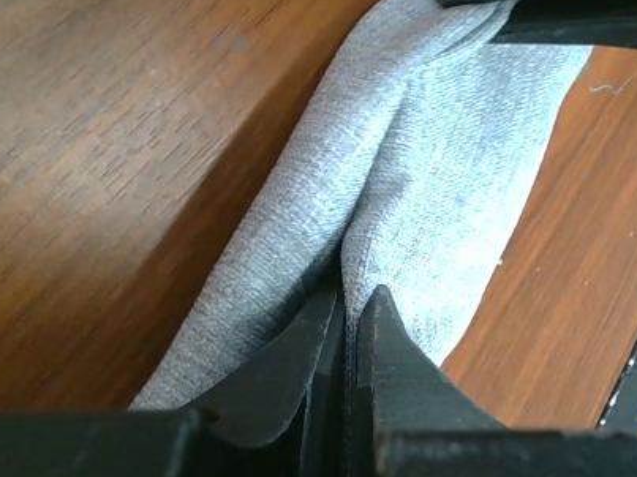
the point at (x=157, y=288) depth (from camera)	13.1 centimeters
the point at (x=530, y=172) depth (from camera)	17.3 centimeters
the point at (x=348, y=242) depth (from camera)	13.6 centimeters
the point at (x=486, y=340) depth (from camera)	22.2 centimeters
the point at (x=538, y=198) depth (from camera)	22.5 centimeters
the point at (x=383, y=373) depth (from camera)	9.0 centimeters
